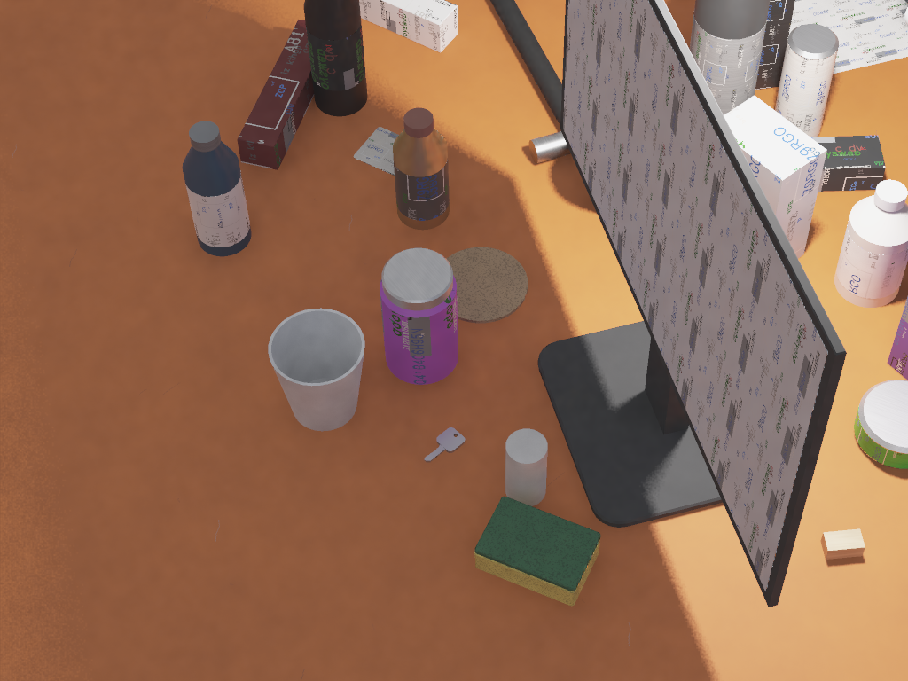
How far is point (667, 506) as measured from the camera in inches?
62.61

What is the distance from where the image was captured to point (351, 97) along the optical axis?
189.8 centimetres

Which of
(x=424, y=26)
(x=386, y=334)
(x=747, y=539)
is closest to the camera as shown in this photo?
(x=747, y=539)

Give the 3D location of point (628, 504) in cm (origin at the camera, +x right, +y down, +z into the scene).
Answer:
(16.3, 15.3, 159.2)

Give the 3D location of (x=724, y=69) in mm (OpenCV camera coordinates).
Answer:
(284, -285, 1798)

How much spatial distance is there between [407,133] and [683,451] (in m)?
0.42

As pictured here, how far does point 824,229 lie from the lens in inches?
70.97

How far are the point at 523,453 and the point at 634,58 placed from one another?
374 mm

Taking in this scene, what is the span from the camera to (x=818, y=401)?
117.0cm

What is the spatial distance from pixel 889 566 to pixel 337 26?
2.596 feet

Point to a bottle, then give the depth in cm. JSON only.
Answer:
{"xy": [215, 192], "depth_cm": 171.8}

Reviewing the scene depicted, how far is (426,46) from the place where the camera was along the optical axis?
6.503 feet

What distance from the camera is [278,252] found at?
1799 millimetres

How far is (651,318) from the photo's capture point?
154.7 cm

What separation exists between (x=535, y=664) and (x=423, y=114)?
1.858ft

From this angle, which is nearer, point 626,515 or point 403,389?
point 626,515

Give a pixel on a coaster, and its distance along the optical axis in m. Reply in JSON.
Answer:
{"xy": [488, 284], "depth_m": 1.762}

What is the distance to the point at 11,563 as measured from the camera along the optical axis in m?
1.58

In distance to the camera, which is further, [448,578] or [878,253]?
[878,253]
